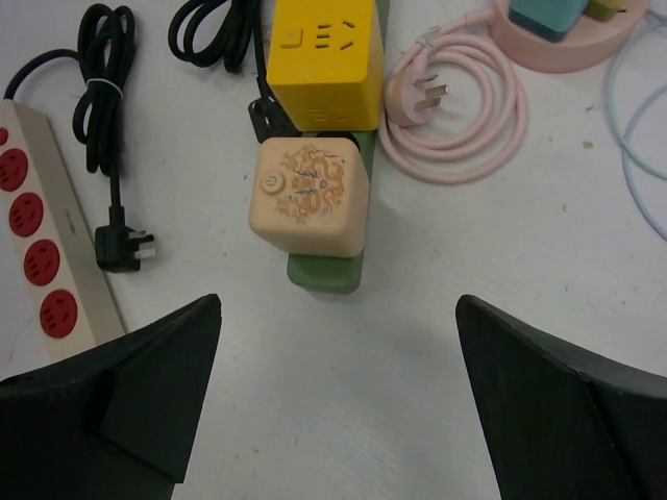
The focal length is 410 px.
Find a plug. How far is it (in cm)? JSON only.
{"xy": [121, 249], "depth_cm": 30.8}
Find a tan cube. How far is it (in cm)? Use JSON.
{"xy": [309, 208], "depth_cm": 21.5}
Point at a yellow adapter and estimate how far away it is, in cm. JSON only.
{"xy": [327, 51], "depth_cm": 22.8}
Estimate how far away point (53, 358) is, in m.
0.301
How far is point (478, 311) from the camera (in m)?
0.127
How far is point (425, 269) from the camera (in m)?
0.286
